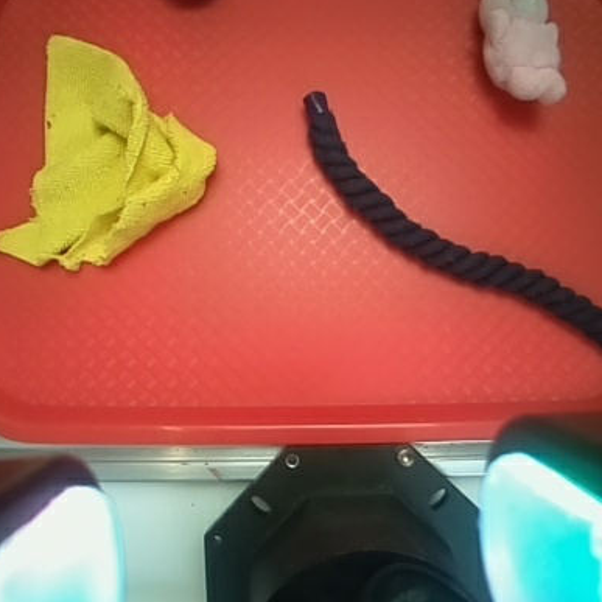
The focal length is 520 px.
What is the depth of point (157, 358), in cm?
28.6
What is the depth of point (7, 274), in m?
0.288
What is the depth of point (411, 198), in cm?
29.1
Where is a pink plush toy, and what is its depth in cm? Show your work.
Location: (525, 30)
Edge pixels: (482, 30), (551, 21)
Size in pixels = √((551 − 482)² + (30 − 21)²) = 70 px
Actual size ≈ 3.9 cm
Distance = focal length × actual size ÷ size in pixels = 520 × 3.9 ÷ 70 = 29.0 cm
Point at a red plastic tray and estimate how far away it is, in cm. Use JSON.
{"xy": [297, 381], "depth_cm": 28.6}
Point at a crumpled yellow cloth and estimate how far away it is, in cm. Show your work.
Location: (109, 164)
Edge pixels: (80, 268), (138, 82)
Size in pixels = √((138 − 80)² + (268 − 82)²) = 195 px
Actual size ≈ 10.6 cm
Distance = focal length × actual size ÷ size in pixels = 520 × 10.6 ÷ 195 = 28.3 cm
